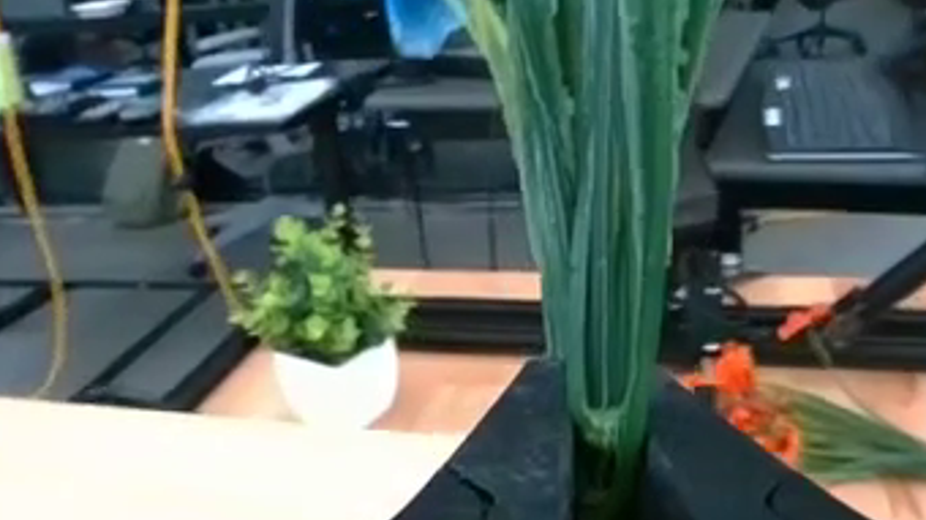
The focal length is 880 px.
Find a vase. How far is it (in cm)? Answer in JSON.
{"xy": [341, 396], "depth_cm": 66.4}
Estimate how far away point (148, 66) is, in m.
2.740
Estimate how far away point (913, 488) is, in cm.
57.3
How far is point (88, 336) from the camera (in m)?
2.771
